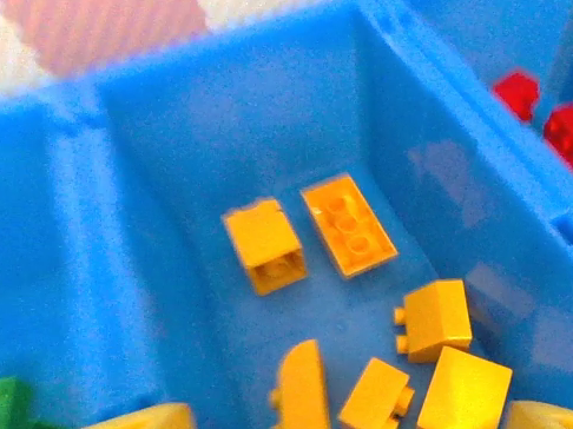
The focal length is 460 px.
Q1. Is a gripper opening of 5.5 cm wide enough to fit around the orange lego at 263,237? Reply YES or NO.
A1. YES

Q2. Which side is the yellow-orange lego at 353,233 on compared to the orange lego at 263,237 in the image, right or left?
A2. right

